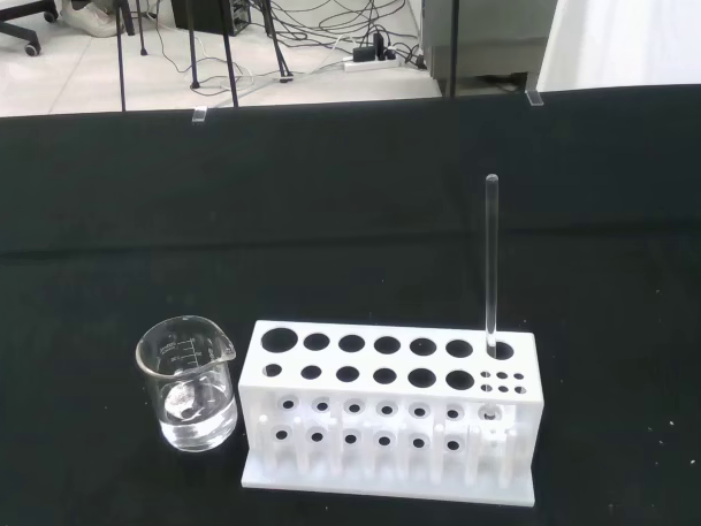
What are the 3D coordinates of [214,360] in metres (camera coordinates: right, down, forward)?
(-0.107, 0.077, 0.553)

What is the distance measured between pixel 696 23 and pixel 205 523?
126.7 cm

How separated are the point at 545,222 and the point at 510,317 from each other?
0.169 m

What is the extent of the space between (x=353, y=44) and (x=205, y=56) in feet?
2.071

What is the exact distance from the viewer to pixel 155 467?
0.585 metres

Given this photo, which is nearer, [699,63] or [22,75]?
[699,63]

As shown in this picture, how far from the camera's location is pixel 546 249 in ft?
2.576

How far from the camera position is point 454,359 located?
21.49 inches

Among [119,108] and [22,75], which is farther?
[22,75]

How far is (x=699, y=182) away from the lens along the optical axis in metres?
0.875

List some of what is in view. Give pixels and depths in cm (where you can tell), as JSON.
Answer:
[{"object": "rack", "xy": [389, 409], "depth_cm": 53.2}, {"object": "beaker", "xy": [189, 383]}, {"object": "rod", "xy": [489, 267], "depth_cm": 49.7}]

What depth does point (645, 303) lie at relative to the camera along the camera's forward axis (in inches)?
28.17

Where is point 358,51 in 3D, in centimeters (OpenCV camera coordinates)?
(3.3, -86.7, 288.8)

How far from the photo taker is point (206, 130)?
1.010 metres

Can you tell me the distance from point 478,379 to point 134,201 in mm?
531

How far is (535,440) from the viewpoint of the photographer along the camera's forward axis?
1.947 ft

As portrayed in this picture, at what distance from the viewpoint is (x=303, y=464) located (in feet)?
1.850

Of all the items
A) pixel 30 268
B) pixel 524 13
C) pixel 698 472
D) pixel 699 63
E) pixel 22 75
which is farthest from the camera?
pixel 22 75
